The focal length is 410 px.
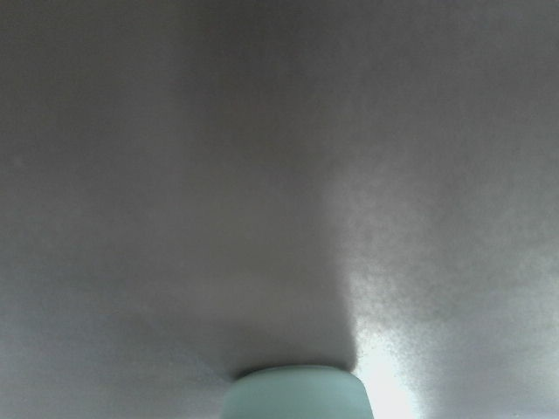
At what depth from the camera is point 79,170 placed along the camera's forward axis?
57 mm

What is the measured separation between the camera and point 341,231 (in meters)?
0.074

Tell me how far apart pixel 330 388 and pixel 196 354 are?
49 mm

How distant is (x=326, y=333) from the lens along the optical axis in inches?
4.80

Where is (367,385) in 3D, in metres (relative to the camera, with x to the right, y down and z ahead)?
(0.040, 0.080, 0.186)

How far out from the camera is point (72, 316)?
0.101 meters

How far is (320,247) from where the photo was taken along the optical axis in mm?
79

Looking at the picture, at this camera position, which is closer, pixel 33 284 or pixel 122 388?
pixel 33 284

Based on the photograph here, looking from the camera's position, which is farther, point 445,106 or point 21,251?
point 21,251

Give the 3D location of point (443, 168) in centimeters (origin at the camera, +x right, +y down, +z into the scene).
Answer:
(2.4, -0.7, 6.1)

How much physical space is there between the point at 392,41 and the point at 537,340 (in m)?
0.140

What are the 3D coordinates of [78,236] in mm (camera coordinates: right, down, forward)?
(-35, 4, 71)

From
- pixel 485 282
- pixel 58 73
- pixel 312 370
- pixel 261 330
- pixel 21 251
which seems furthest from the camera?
pixel 312 370

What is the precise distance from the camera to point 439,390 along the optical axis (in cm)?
20.6

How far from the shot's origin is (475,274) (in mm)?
93

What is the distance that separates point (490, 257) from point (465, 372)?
113mm

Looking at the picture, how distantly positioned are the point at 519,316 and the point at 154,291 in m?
0.102

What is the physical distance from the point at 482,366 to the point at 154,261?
14.9cm

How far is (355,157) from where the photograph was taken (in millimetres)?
58

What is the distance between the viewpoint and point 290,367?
0.150 meters

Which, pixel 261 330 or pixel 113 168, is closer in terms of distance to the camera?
pixel 113 168

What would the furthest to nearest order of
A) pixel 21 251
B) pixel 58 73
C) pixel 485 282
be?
pixel 485 282 > pixel 21 251 > pixel 58 73
